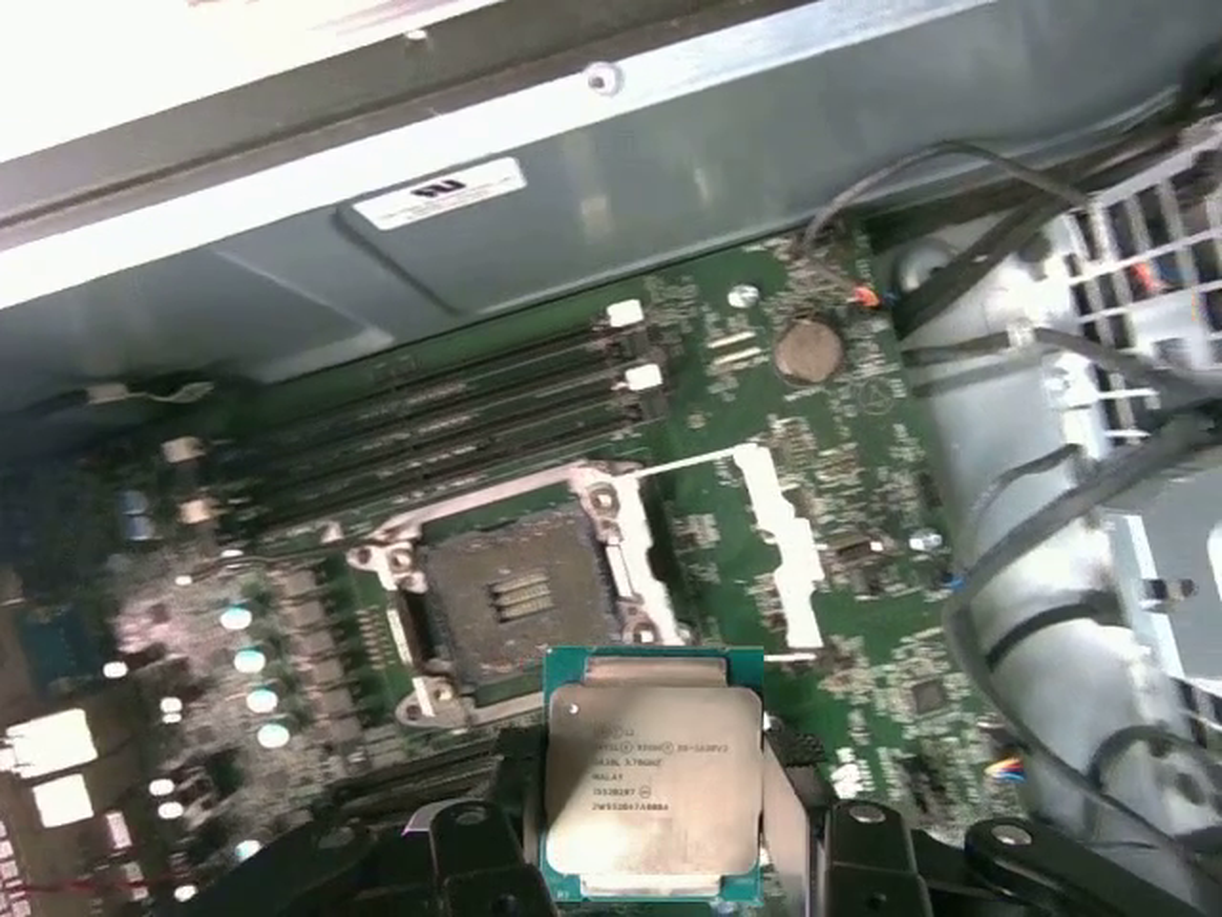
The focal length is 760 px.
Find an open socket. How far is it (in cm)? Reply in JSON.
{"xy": [505, 600], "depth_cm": 25.3}
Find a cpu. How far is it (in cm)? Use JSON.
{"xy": [648, 776], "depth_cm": 14.7}
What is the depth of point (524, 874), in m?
0.090
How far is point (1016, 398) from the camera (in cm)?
26.4
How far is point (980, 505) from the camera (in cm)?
25.9
